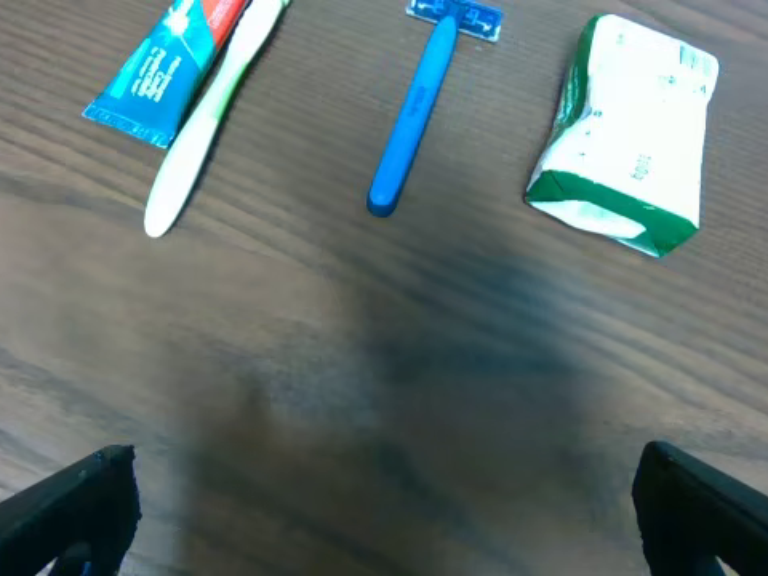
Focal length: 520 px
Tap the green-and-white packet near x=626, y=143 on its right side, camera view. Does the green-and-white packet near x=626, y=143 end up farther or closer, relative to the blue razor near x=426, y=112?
Closer.
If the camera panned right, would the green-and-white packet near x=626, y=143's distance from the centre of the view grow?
No.
